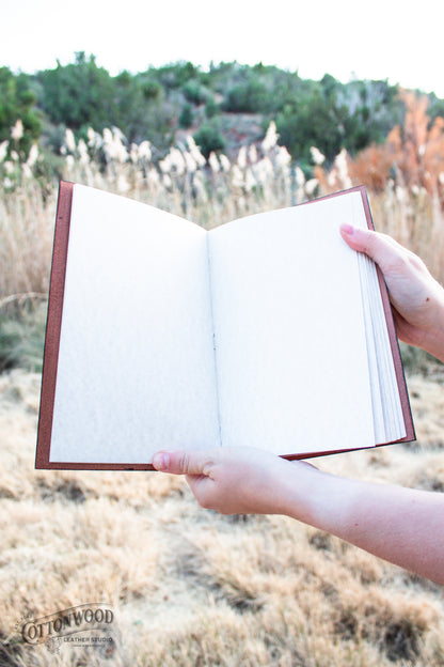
**Question:** The open journal located at (212, 334) is how far from the brown leather cover located at (54, 347)?
**Answer:** 0.140 m

**Question:** Depth ordering question: point (146, 280) in front of point (26, 531) relative to the camera?
**Answer:** yes

**Question:** Can you tell how far the brown leather cover located at (54, 347) is from the camera?
**Answer:** 0.577 m

**Question:** what is distance between point (441, 300) and point (321, 247)
**Answer:** 0.145 m

**Question:** Tell me the distance from the viewpoint to the open journal located at (212, 334).
**Answer:** 0.646 m

**Question:** Estimate how far from the lens point (441, 300) is.
**Answer:** 0.692 m

**Question:** In this picture, how far from the camera is point (321, 247)?
**Answer:** 0.622 m

